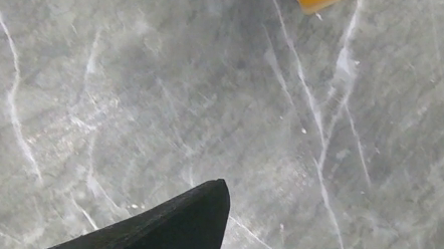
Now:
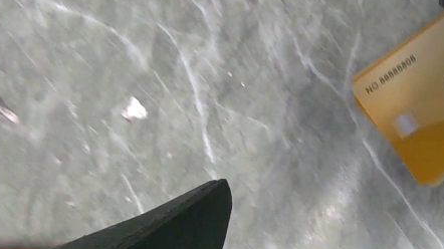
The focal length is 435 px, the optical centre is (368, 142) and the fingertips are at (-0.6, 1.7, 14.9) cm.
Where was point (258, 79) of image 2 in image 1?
out of view
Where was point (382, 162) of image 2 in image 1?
out of view
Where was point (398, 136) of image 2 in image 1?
out of view
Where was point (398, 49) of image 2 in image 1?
out of view
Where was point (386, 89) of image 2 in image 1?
out of view
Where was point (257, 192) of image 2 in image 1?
out of view
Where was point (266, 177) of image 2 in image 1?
out of view
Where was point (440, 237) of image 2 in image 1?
[300, 58]
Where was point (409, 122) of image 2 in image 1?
out of view
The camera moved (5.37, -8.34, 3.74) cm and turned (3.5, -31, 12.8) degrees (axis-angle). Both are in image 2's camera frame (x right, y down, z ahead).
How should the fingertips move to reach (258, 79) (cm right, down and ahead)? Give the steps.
Match in image 1: out of view, so can't triangulate
Depth by eye ≈ 20.1 cm
Right of the camera = (x - centre x) · depth / focal length = (258 - 368) · 20.1 / 435 = -5.1 cm
Down from the camera = (y - centre y) · depth / focal length = (79 - 142) · 20.1 / 435 = -2.9 cm
From the fingertips = (right, down, depth) - fingertips = (-5.1, -2.9, 20.1) - (-0.6, 1.7, 14.9) = (-4.5, -4.6, 5.2) cm
Between the fingers? no
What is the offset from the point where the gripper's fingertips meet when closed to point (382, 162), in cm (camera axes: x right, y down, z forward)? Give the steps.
Match in image 1: out of view, so can't triangulate
Depth by eye ≈ 20.0 cm
Right of the camera = (x - centre x) · depth / focal length = (382 - 368) · 20.0 / 435 = 0.6 cm
Down from the camera = (y - centre y) · depth / focal length = (162 - 142) · 20.0 / 435 = 0.9 cm
From the fingertips = (right, down, depth) - fingertips = (0.6, 0.9, 20.0) - (-0.6, 1.7, 14.9) = (1.2, -0.8, 5.1) cm
Between the fingers? no
